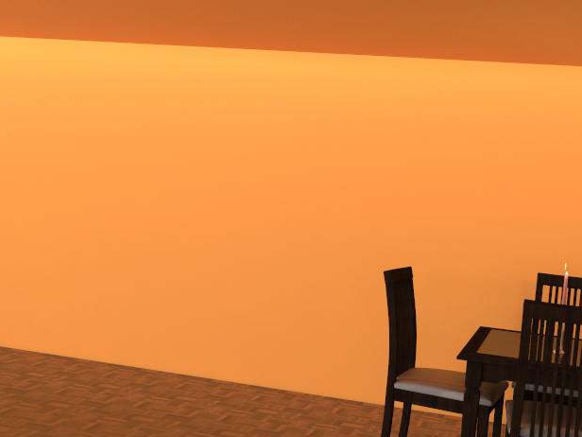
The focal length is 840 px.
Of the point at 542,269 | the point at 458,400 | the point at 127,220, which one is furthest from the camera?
the point at 127,220

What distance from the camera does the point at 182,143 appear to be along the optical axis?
183 inches

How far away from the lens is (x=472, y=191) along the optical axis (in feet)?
13.6

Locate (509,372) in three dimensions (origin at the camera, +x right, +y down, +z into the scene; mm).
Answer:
(723, 509, 2729)

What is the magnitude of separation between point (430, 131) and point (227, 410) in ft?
5.55

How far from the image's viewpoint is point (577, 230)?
13.1ft

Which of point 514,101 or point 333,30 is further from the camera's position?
point 514,101

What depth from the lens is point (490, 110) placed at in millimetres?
4105

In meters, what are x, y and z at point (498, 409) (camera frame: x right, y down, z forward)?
(0.80, 0.74, 3.19)

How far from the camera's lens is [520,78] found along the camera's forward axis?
4.06 m

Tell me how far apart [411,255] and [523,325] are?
5.84 ft

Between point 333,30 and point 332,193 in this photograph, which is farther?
point 332,193

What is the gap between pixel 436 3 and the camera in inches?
107

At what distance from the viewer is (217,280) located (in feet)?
15.0

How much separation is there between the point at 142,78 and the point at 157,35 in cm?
80

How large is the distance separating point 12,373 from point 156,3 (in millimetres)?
2191

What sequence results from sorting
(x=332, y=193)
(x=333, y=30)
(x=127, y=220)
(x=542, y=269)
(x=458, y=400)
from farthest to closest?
(x=127, y=220), (x=332, y=193), (x=542, y=269), (x=333, y=30), (x=458, y=400)

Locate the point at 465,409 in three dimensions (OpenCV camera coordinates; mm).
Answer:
(582, 636, 2765)

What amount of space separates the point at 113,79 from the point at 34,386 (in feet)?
5.62

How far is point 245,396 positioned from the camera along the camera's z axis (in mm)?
4264

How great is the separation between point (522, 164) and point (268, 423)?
174 cm

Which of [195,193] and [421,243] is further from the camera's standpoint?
[195,193]

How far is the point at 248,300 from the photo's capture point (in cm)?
453
